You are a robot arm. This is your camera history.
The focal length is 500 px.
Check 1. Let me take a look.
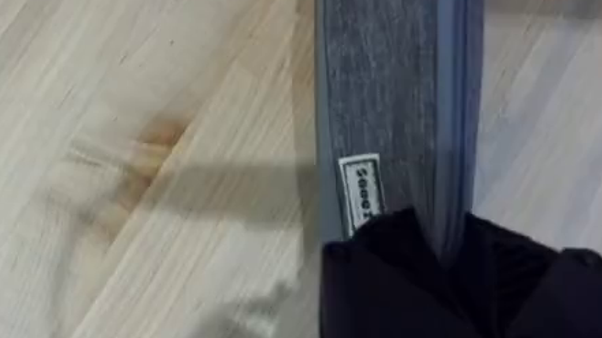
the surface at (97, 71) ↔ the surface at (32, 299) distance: 12.0 cm
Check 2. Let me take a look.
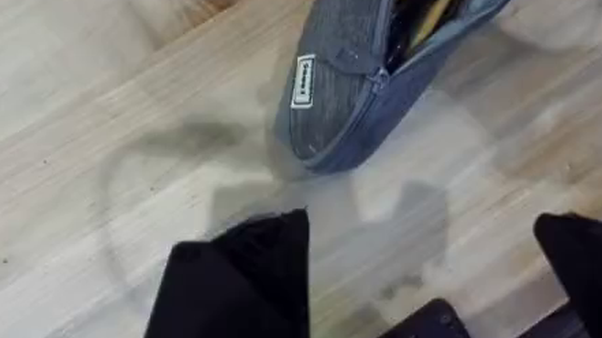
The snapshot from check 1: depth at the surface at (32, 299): 24.9 cm
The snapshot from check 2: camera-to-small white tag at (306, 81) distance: 34.7 cm
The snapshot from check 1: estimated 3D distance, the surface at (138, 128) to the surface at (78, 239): 6.4 cm
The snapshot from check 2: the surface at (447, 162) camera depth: 41.1 cm
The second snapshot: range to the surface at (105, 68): 37.6 cm
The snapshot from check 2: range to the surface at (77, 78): 37.4 cm
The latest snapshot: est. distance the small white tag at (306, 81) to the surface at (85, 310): 23.9 cm
